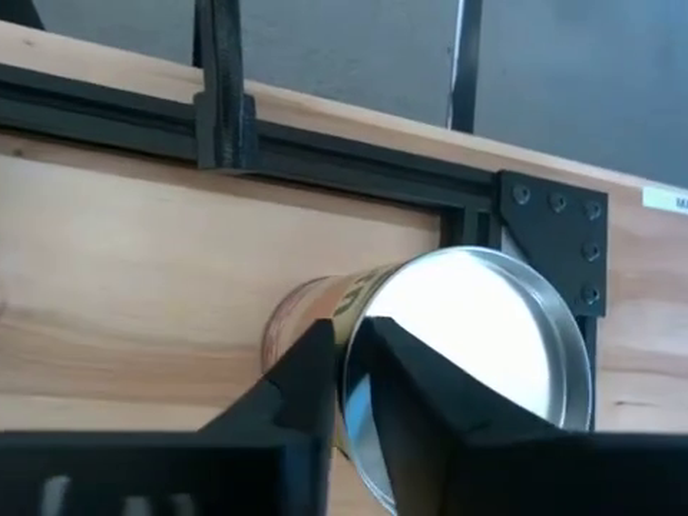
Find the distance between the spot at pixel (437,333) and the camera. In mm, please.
128 mm

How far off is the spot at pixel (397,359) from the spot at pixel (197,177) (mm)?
153 mm

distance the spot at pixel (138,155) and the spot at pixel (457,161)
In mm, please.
158 mm

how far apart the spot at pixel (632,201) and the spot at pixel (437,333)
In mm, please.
231 mm

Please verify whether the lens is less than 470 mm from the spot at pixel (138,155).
yep

